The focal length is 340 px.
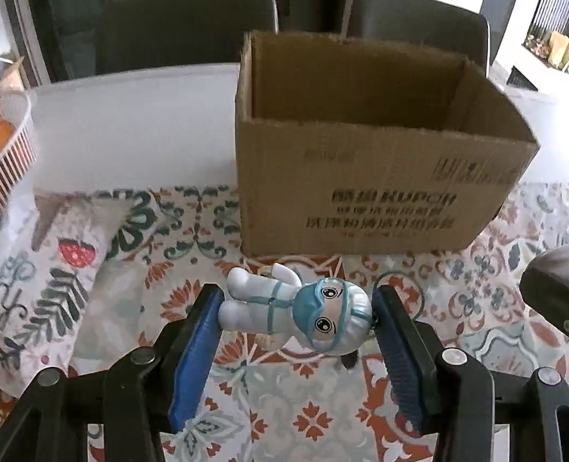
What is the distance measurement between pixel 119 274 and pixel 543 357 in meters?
0.430

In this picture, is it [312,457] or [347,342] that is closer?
[347,342]

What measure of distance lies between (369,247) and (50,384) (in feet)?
0.931

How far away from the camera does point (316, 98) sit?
1.098ft

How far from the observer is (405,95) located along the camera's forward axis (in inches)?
13.00

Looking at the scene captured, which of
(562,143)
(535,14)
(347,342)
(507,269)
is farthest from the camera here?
(535,14)

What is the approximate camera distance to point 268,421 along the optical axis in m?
0.229

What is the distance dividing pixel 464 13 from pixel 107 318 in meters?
0.931

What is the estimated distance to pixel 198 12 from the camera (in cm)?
51.5

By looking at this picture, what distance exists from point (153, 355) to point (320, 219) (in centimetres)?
20.7

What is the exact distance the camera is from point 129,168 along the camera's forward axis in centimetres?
37.8

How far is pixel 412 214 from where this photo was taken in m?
0.268

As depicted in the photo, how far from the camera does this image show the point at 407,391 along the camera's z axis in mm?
73

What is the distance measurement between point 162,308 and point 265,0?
54.1 centimetres

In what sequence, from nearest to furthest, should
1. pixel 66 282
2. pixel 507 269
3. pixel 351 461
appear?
pixel 351 461 → pixel 66 282 → pixel 507 269

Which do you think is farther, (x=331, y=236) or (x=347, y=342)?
(x=331, y=236)

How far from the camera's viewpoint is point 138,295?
284mm

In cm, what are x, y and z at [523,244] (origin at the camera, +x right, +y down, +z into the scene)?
(28.7, 2.1, 33.5)

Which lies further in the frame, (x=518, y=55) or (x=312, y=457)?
(x=518, y=55)

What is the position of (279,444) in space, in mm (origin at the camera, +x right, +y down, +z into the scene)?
(-5, 161, 219)

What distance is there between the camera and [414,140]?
0.204 m

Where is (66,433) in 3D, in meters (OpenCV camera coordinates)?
(-0.048, 0.045, 0.053)

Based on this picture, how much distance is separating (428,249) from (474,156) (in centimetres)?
13.1
